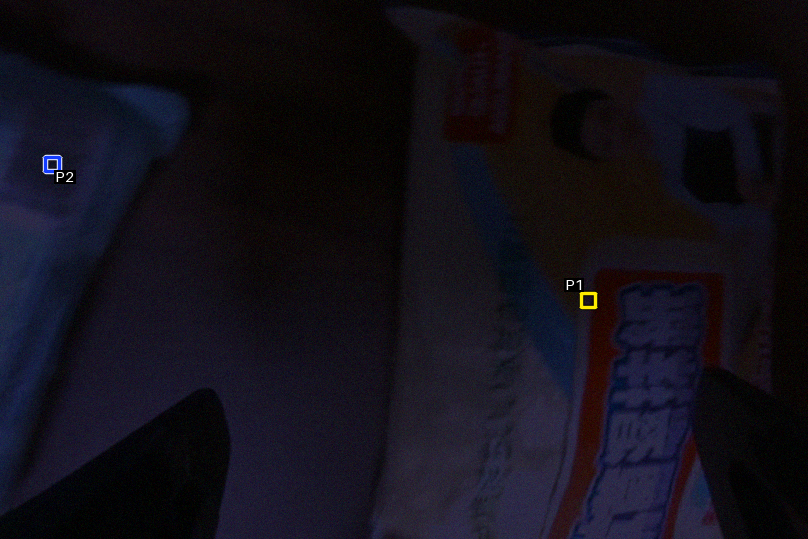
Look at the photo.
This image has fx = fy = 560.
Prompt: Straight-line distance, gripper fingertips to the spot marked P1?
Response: Approximately 5.4 cm.

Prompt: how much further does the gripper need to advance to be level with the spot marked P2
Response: Approximately 3.7 cm.

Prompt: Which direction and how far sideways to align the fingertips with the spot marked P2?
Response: Left by 8.2 cm.

